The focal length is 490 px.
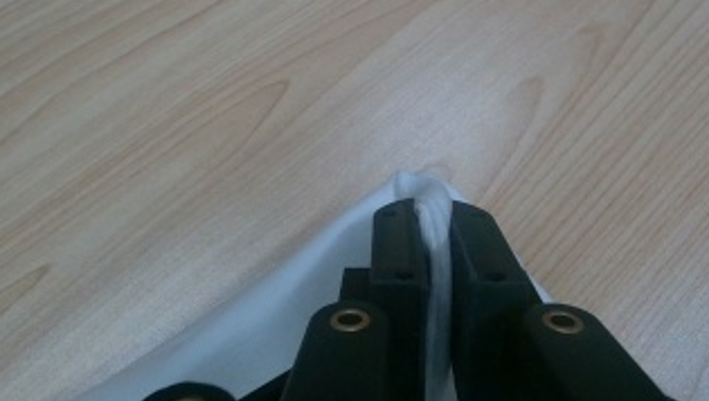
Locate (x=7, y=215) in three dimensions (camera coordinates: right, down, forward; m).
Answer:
(-0.113, 0.005, 0.165)

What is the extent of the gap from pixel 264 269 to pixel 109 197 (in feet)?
0.195

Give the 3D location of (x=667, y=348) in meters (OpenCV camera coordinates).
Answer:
(0.091, 0.043, 0.137)

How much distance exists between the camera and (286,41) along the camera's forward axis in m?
0.187

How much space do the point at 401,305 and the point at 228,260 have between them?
0.091m

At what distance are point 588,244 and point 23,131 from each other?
196mm

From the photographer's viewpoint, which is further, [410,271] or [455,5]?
[455,5]

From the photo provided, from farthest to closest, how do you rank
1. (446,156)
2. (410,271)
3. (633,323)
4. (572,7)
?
(572,7), (446,156), (633,323), (410,271)

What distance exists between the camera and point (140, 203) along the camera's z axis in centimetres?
16.4

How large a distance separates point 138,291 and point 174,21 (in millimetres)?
106

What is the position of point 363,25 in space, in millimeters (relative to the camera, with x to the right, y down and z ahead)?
(4, -67, 188)

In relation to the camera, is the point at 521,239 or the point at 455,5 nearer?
the point at 521,239

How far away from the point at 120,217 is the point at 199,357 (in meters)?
0.060

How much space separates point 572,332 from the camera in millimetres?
63

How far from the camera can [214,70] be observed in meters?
0.184

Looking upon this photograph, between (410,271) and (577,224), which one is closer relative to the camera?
(410,271)

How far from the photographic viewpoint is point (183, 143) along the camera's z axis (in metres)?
0.172

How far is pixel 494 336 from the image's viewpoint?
7.1 centimetres

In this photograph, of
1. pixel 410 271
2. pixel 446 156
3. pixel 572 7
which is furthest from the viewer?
pixel 572 7

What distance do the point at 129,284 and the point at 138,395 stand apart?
0.038m

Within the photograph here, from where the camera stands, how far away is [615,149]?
0.533ft

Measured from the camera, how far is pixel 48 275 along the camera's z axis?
156 mm

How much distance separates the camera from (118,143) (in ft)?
0.569
